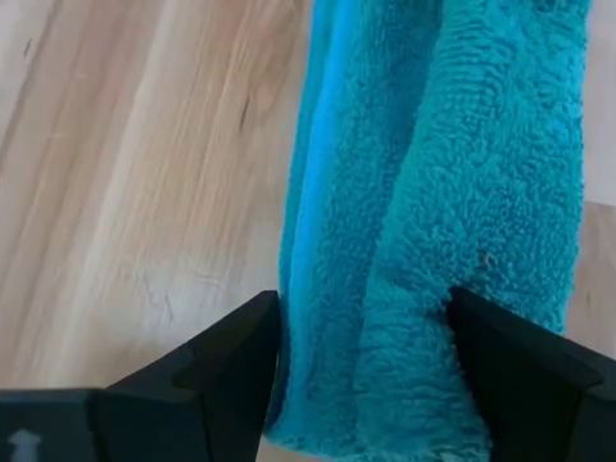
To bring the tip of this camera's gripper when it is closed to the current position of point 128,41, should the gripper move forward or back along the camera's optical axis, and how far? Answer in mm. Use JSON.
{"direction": "forward", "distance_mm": 21}

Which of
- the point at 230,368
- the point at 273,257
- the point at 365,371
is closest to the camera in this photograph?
the point at 230,368

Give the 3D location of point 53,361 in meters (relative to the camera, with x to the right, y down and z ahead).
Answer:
(-0.067, 0.035, 0.111)

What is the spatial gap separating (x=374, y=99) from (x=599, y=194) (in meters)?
0.078

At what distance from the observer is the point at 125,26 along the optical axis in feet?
0.431

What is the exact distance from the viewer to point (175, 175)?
0.122 metres

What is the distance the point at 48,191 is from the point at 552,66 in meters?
0.142

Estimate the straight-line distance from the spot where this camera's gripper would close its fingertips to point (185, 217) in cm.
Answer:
5.5

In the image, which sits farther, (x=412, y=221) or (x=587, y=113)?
(x=587, y=113)

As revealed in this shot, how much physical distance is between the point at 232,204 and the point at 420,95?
0.198 feet

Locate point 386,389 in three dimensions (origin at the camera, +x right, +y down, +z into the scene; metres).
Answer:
(0.018, 0.036, 0.093)

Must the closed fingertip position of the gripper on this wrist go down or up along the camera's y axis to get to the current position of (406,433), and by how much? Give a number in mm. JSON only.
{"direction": "down", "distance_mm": 24}

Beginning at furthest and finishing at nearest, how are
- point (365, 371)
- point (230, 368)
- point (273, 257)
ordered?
point (273, 257) > point (365, 371) > point (230, 368)

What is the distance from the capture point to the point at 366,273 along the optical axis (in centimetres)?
10.2

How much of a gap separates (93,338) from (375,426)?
77 mm

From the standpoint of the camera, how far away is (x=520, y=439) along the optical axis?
71 mm

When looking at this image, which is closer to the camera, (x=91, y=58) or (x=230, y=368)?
(x=230, y=368)

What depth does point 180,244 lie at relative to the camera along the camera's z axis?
0.118 metres

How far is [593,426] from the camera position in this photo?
0.177 feet

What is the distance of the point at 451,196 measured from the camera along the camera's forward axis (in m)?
0.100

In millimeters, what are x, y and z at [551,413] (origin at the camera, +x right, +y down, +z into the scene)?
(38, 28, 63)

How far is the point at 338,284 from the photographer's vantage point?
0.330 feet

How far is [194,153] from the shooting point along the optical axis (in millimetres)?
123

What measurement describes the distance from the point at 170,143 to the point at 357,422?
3.62 inches

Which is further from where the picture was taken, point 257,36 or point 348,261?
point 257,36

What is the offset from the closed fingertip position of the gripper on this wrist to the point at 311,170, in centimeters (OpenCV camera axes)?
(-1.3, -3.6, 0.0)

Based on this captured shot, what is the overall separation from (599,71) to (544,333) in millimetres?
106
